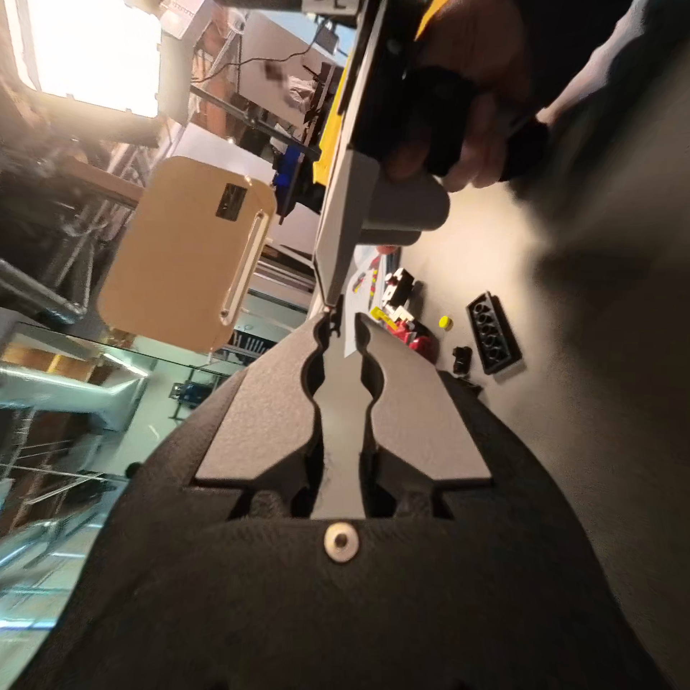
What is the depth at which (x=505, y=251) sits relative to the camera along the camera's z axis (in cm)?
16.9

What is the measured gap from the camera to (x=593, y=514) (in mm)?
94

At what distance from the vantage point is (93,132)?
0.698 meters

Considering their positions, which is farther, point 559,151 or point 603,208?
point 559,151

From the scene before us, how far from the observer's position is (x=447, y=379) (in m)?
0.093

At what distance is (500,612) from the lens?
0.140 feet

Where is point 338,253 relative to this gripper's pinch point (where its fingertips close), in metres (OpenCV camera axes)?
(-0.003, -0.026, -0.021)

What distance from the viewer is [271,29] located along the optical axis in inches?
187.46

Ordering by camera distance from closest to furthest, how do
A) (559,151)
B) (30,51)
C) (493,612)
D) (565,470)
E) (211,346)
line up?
(493,612)
(565,470)
(559,151)
(211,346)
(30,51)

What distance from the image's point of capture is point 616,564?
85mm

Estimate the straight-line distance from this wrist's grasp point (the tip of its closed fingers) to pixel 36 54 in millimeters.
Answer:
916

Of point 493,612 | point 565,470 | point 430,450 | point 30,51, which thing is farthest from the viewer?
point 30,51

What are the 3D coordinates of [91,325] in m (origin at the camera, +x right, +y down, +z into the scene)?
(-2.910, -0.220, 3.318)

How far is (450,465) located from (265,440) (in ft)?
0.147

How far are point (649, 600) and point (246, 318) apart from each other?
497.4cm

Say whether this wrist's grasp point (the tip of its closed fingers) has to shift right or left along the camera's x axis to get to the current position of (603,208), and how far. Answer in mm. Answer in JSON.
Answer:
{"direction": "right", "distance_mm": 109}

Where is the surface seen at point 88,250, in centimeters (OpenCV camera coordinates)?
(-278.4, -102.8, 314.4)

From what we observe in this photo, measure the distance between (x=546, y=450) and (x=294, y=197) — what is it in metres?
2.736

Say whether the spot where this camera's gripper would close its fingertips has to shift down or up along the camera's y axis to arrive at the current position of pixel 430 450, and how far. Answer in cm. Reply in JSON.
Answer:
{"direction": "down", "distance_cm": 4.1}

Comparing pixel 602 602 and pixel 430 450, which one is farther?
pixel 430 450

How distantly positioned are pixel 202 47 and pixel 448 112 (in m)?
7.329

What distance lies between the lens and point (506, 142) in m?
0.157

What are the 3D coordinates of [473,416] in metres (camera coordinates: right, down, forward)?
(0.035, 0.020, 0.080)

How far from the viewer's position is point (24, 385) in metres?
3.136

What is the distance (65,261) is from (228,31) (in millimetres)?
4978

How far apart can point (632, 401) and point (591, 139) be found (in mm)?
128
